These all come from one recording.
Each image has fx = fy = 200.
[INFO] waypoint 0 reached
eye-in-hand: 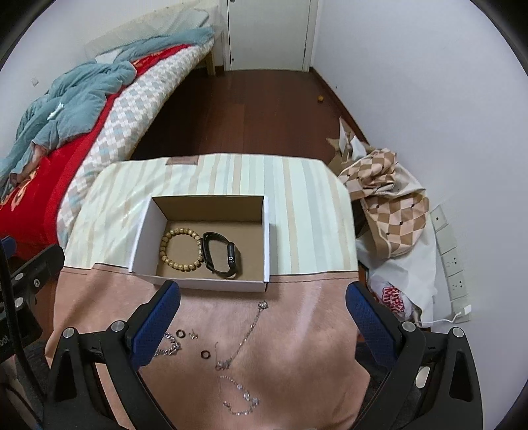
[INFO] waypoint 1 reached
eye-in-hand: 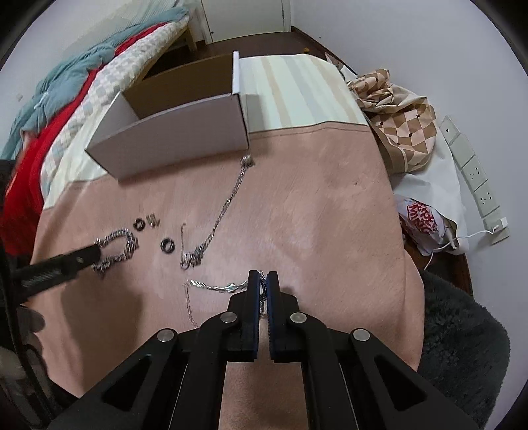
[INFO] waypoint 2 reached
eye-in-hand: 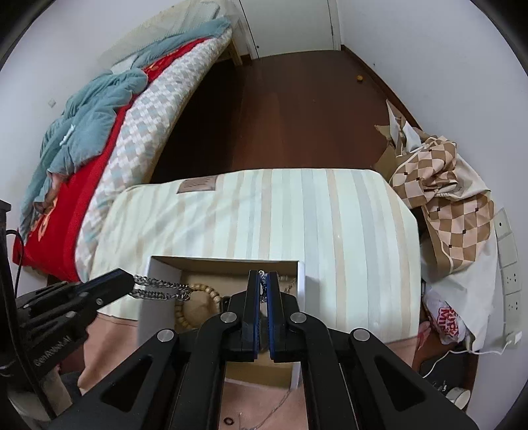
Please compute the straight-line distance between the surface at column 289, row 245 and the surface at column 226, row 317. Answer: 7.4 inches
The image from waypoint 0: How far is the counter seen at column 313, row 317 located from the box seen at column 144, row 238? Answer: 10.5 inches
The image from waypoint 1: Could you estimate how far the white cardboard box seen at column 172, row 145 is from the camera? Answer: 7.2 inches
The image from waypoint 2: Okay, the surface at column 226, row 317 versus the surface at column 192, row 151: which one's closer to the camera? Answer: The surface at column 226, row 317
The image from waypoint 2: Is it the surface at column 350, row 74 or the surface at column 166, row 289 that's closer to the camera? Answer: The surface at column 166, row 289
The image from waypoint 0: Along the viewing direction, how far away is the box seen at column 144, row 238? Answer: 10.1 inches
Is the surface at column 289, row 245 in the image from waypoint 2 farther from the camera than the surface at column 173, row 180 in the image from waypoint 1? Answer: Yes
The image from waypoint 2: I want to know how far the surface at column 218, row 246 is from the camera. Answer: 11.1 inches
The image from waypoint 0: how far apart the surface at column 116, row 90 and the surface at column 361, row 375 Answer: 44.6 inches
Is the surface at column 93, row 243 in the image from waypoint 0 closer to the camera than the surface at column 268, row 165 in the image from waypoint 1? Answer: No
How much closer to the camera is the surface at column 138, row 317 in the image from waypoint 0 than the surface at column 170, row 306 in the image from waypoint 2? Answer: 6.7 inches
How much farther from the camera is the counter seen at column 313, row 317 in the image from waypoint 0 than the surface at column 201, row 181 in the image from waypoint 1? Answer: 2.8 inches
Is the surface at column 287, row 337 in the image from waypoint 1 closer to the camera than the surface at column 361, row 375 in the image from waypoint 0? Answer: Yes
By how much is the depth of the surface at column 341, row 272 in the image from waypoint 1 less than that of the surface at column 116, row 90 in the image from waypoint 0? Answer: 15.0 inches
